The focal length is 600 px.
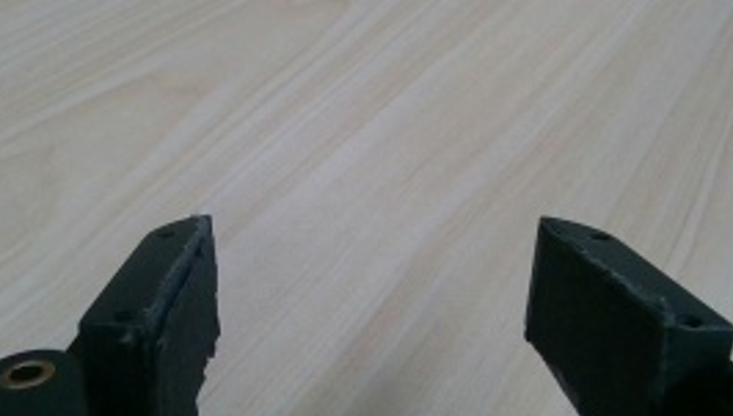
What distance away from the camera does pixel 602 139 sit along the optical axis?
22.3cm

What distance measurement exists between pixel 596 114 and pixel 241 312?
154 millimetres

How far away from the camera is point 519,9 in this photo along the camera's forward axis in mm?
266

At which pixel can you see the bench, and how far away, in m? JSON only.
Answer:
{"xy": [356, 100], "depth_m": 0.213}

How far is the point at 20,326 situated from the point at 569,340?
0.127 metres

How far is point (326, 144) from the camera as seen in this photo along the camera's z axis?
7.77 inches

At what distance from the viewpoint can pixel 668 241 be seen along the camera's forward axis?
198mm

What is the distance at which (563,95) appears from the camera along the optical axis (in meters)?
0.235

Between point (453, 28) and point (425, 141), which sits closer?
point (425, 141)

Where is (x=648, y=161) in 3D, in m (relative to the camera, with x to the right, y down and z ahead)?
(0.100, -0.016, 0.220)

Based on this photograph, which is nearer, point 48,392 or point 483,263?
point 48,392

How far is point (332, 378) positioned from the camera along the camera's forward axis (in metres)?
0.149

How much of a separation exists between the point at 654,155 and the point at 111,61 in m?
0.196

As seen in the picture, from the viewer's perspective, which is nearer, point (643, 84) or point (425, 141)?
point (425, 141)

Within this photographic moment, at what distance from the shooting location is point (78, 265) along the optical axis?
15.5cm

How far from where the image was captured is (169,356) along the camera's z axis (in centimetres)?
7.1

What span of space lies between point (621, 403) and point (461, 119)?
14.8cm

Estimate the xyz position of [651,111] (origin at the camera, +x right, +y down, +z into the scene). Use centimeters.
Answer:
(10.8, -3.7, 23.7)
